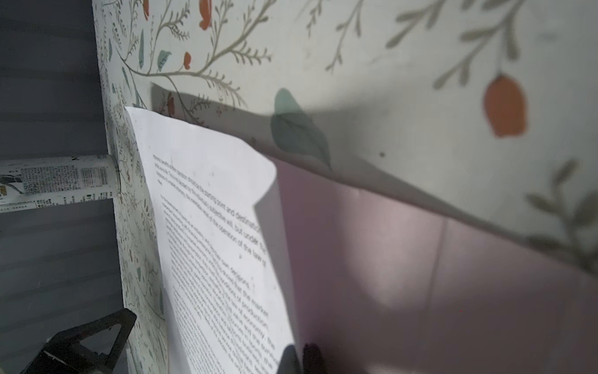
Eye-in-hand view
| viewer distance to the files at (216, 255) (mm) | 153 |
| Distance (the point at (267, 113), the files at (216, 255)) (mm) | 81 |
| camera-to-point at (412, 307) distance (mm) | 67 |
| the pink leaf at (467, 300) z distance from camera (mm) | 57 |
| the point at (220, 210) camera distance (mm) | 141 |
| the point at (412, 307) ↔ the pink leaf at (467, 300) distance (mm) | 13 |
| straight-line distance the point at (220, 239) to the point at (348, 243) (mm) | 84 |
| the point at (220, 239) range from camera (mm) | 146 |
